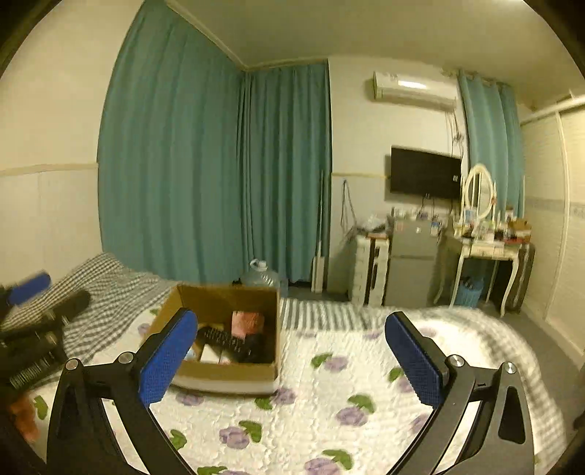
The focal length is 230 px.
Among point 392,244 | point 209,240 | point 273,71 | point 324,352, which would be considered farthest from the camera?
point 273,71

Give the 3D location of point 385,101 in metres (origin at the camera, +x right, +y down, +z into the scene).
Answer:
(0.913, -1.412, 1.746)

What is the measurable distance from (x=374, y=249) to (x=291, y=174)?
1093 millimetres

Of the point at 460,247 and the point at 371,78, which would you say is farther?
the point at 371,78

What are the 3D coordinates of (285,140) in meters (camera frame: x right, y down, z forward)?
(-0.076, -1.059, 2.109)

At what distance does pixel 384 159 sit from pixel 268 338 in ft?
6.468

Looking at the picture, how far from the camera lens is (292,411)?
0.943ft

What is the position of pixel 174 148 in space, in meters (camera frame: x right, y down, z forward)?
(-0.794, -0.652, 1.263)

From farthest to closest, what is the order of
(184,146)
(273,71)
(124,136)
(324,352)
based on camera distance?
1. (273,71)
2. (184,146)
3. (124,136)
4. (324,352)

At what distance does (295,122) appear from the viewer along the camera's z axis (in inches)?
79.74

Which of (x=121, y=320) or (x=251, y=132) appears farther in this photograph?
(x=251, y=132)

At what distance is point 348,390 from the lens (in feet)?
1.027

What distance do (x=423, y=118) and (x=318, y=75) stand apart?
1.165 meters

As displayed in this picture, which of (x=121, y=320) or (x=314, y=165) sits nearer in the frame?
(x=121, y=320)

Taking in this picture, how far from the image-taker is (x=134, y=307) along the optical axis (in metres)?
0.489

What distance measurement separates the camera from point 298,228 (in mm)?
2244

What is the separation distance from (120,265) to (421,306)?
2125 mm

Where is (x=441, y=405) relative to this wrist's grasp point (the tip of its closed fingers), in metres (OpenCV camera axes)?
(0.044, 0.012, -0.086)

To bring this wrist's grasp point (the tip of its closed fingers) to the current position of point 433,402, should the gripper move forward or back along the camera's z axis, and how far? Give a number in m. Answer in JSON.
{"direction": "back", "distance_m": 0.077}

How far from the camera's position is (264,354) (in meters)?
0.372

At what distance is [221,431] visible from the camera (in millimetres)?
243

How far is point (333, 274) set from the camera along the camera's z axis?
2214 millimetres

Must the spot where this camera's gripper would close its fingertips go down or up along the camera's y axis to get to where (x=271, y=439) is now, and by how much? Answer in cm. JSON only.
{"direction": "down", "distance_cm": 24.7}

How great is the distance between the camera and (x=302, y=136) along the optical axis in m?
2.057

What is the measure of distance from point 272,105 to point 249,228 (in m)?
1.367

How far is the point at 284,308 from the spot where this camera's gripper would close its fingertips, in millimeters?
449

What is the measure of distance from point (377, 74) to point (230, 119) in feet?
4.931
